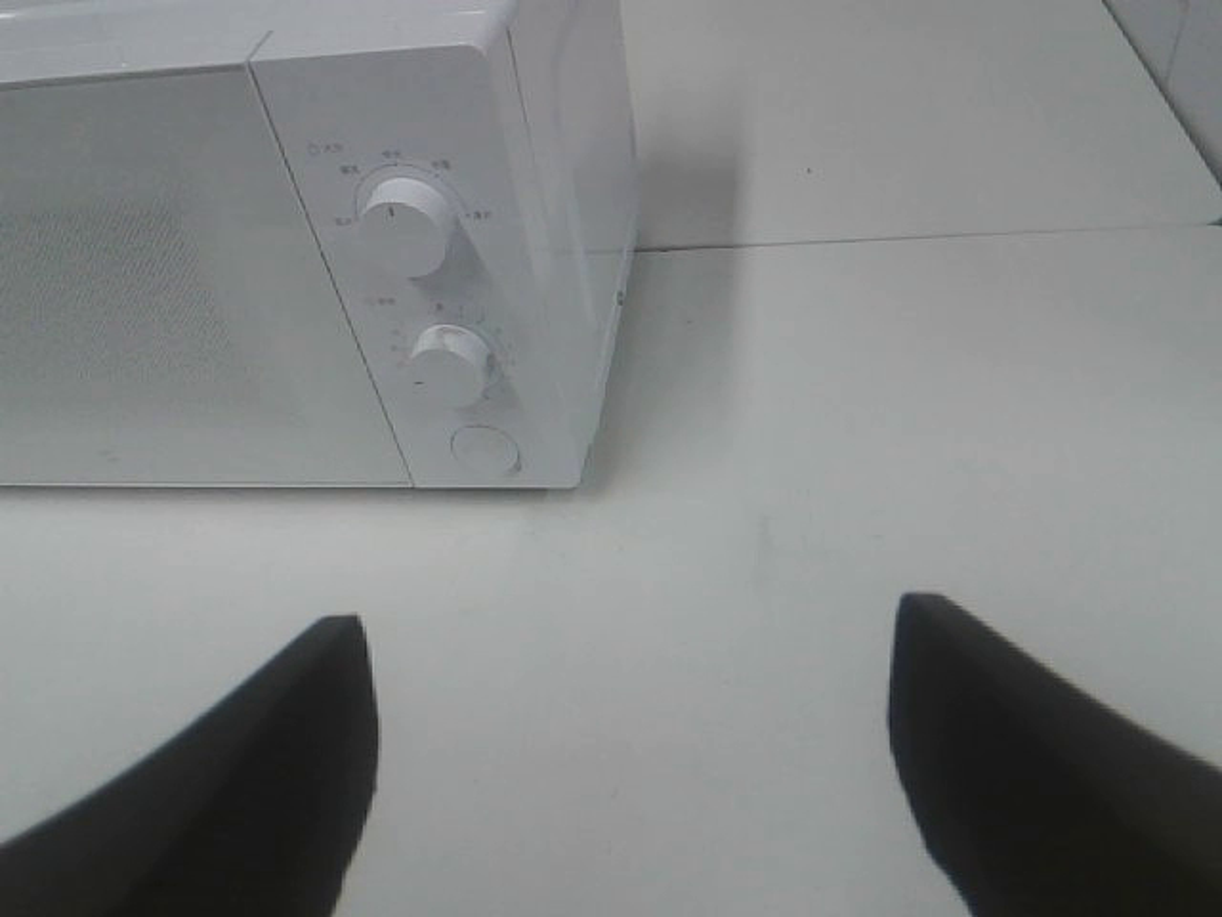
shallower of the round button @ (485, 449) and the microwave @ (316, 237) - the microwave
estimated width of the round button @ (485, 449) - 34 mm
